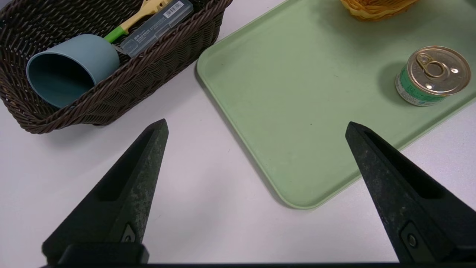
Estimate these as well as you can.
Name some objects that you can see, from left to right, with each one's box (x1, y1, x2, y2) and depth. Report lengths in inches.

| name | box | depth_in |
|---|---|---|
| dark brown wicker basket | [0, 0, 232, 134] | 12.9 |
| blue cup | [26, 34, 120, 108] | 12.1 |
| gray plastic box | [120, 0, 193, 57] | 14.5 |
| green tray | [197, 0, 476, 209] | 13.3 |
| tin can | [395, 46, 471, 106] | 10.9 |

